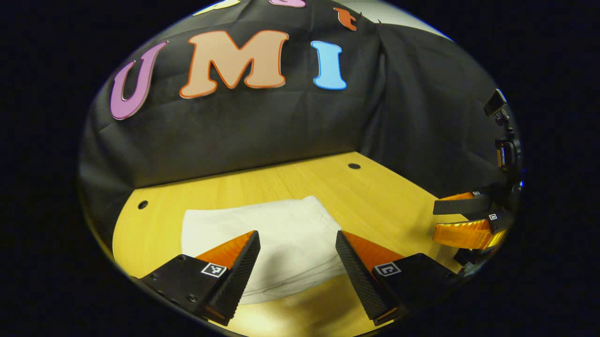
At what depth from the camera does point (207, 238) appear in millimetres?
228

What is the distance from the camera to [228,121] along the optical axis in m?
0.41

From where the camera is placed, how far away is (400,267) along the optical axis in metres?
0.06

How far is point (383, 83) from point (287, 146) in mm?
679

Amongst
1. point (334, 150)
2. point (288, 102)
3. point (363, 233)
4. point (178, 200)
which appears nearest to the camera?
point (363, 233)

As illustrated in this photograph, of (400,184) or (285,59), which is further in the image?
(400,184)

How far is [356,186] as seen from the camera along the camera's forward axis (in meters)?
0.46

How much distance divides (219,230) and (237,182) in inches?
9.38

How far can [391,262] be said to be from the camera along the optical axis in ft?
0.22

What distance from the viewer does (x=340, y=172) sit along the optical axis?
537 millimetres

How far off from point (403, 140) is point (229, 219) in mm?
941

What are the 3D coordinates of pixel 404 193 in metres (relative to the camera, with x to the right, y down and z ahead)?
(0.354, 0.084, 0.415)

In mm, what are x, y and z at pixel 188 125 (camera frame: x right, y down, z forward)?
(-347, -164, 347)

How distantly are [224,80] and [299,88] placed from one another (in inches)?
10.00

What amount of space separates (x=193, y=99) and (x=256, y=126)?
0.786 feet

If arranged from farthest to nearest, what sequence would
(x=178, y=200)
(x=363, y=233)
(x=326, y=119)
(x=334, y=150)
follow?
(x=334, y=150), (x=326, y=119), (x=178, y=200), (x=363, y=233)

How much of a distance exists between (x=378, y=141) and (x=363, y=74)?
414 mm

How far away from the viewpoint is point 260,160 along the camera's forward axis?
540 mm

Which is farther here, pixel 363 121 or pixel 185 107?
pixel 363 121

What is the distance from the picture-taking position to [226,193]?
0.41 m

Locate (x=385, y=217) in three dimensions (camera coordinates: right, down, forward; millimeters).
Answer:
(219, 134, 324)

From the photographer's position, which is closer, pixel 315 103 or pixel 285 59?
pixel 285 59

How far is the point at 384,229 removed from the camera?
0.29m
